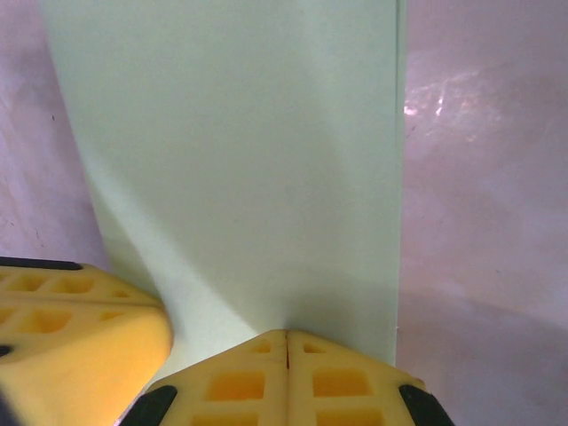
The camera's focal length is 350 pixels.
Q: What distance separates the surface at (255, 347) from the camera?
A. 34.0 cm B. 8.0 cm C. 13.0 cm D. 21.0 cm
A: B
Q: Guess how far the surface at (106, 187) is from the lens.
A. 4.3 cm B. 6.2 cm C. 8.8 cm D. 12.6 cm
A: D
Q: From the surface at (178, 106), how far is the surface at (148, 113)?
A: 1.4 cm
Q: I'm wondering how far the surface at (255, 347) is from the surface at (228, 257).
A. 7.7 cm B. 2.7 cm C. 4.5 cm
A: B
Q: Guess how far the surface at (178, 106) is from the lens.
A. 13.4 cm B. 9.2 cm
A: B
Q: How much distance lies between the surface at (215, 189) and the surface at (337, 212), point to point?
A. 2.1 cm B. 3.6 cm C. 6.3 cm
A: B
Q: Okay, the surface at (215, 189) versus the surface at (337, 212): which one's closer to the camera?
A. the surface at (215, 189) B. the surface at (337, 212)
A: B
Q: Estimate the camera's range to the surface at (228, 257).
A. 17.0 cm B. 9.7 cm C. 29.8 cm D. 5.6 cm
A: B
